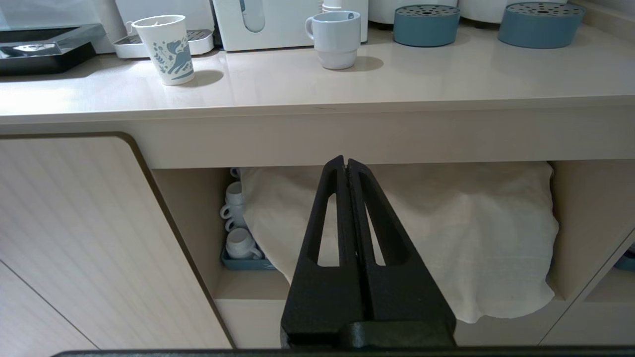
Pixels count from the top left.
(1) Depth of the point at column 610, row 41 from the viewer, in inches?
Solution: Around 23 in
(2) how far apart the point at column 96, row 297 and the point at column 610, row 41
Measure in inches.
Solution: Around 47 in
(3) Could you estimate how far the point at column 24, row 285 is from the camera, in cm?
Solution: Around 75 cm
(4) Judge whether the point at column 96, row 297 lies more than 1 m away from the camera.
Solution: Nope
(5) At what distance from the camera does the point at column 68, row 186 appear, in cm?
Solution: Around 54 cm
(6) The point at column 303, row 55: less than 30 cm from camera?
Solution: Nope
